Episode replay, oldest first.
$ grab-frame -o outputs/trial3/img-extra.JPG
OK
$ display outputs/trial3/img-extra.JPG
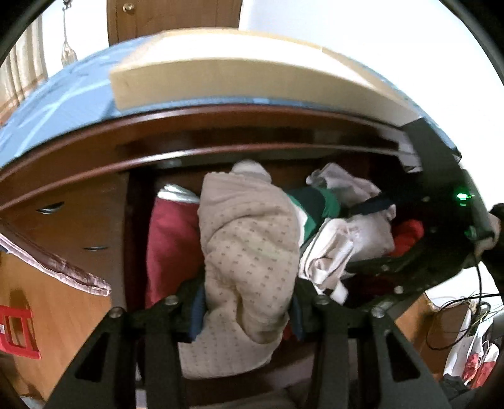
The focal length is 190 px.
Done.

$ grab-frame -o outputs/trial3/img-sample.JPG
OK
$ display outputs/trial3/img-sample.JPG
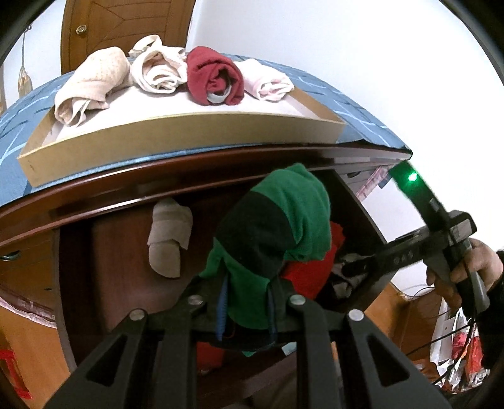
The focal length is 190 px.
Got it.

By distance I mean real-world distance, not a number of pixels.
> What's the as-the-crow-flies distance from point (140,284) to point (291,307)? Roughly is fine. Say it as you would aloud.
Twenty centimetres.
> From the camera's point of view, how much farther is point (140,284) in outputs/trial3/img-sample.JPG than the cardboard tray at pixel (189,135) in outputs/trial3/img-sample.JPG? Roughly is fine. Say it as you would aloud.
Eight centimetres.
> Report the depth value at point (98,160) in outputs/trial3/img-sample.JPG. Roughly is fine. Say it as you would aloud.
Ten centimetres.
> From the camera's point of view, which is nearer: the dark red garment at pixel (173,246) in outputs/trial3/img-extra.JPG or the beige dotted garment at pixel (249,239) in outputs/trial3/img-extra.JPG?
The beige dotted garment.
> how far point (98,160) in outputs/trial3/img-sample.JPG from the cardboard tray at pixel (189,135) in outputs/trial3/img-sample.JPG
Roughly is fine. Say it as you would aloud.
Seven centimetres.
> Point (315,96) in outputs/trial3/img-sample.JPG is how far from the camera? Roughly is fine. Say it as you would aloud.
Thirty-six centimetres.
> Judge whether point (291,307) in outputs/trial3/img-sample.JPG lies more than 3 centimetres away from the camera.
Yes.
